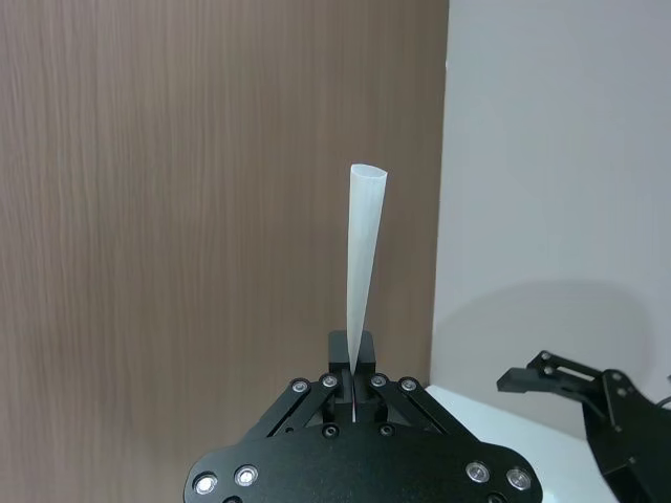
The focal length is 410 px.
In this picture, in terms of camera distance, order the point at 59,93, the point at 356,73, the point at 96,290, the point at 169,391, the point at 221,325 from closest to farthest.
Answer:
the point at 59,93 → the point at 96,290 → the point at 169,391 → the point at 221,325 → the point at 356,73

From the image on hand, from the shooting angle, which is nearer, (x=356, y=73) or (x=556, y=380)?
(x=556, y=380)

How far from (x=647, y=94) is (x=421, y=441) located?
596mm

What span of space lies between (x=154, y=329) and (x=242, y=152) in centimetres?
20.5

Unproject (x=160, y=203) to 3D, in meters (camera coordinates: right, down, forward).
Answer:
(-0.165, -0.047, 0.391)

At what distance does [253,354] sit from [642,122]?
0.57m

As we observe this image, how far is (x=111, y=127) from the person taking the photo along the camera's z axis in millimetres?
350

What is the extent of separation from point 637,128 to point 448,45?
0.33 metres

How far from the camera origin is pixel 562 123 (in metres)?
0.59

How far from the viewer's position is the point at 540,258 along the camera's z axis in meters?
0.66

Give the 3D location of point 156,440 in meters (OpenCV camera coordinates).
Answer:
(-0.181, 0.191, 0.417)

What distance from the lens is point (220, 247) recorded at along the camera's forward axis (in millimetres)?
445

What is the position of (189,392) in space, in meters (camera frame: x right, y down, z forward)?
(-0.155, 0.148, 0.438)

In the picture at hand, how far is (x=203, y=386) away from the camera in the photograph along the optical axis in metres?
0.45

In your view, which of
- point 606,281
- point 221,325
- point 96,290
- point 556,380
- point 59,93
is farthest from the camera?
point 606,281

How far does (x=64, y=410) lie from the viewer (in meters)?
0.35

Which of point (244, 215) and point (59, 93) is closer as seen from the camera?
point (59, 93)

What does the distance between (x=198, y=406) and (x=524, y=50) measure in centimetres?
65.5

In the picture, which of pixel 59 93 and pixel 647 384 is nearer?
pixel 59 93

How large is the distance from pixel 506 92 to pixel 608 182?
7.95 inches

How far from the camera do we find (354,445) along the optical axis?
0.13m

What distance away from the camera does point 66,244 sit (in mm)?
337

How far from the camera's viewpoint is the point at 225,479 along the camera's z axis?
119 mm
